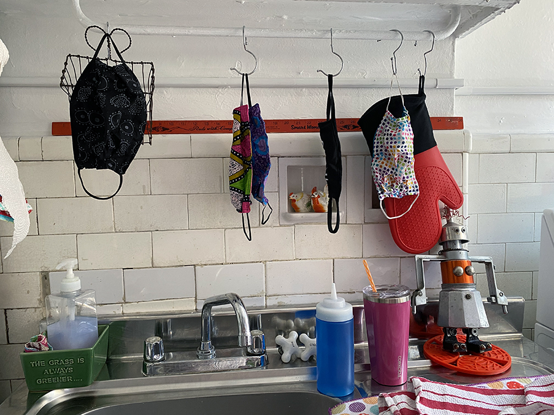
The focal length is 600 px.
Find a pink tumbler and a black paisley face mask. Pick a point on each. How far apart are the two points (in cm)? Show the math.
Pink tumbler: pixel (388, 333), depth ~ 114.3 cm
Black paisley face mask: pixel (107, 116), depth ~ 110.2 cm
Offset across the image ~ 66.5 cm
Depth offset = 114.3 - 110.2 = 4.1 cm
Distance = sqrt(offset across the image**2 + depth offset**2) = sqrt(66.5**2 + 4.1**2) = 66.6 cm
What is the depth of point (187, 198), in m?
1.320
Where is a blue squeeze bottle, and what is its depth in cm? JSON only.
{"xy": [335, 345], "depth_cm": 111.4}
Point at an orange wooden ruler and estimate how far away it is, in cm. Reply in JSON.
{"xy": [270, 125], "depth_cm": 134.1}
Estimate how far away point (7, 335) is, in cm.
129.9
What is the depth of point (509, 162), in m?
1.464
